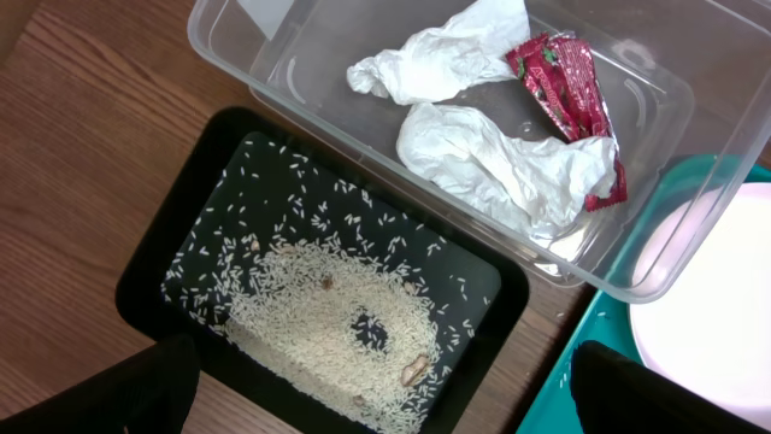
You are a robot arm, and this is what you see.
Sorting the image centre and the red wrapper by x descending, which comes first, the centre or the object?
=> the object
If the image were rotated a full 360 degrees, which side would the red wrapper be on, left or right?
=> right
